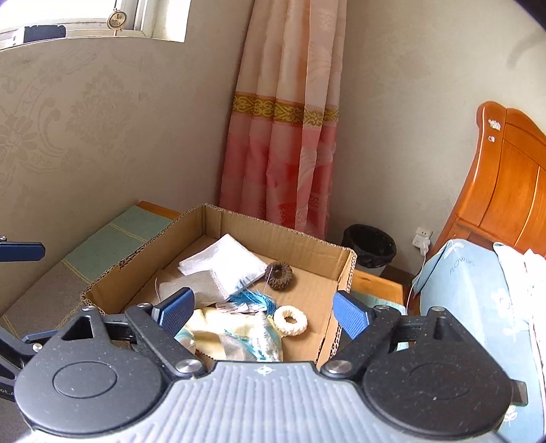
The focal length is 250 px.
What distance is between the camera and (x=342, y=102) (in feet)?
3.07

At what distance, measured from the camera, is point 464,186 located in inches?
31.40

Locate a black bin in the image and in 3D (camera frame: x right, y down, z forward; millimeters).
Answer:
(369, 244), at (488, 47, 1123)

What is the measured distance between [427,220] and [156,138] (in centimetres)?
115.4

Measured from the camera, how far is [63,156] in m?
0.30

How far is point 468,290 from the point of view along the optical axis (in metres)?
0.59

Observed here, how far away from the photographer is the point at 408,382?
0.04 m

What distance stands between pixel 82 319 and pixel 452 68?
1.25 meters

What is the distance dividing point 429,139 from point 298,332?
1024mm

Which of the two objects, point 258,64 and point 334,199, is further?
point 334,199

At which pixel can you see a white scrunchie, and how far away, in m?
(291, 321), 0.301 m

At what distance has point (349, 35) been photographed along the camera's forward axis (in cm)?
77.0

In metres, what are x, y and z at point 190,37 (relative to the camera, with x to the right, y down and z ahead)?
(-0.170, -0.451, 0.435)

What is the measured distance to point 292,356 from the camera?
0.26 metres

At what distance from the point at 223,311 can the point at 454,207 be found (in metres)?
1.06

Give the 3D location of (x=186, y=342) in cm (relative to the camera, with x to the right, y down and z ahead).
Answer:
(-7.6, 10.5, 22.1)

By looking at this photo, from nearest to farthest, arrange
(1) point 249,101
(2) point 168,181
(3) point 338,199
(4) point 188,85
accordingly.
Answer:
(4) point 188,85, (2) point 168,181, (1) point 249,101, (3) point 338,199

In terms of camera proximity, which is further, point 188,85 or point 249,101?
point 249,101

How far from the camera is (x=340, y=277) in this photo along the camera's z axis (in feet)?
1.21
